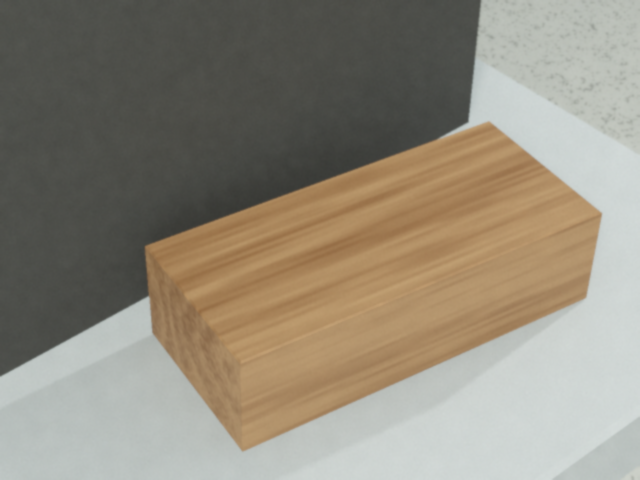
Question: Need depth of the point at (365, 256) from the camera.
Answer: 392 mm.

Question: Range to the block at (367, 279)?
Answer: 384 mm.

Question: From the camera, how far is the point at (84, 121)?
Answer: 374 mm.

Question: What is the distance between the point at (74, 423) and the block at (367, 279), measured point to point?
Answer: 91 mm.

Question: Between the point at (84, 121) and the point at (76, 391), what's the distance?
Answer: 79 mm.

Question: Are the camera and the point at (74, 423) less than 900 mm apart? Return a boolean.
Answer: True

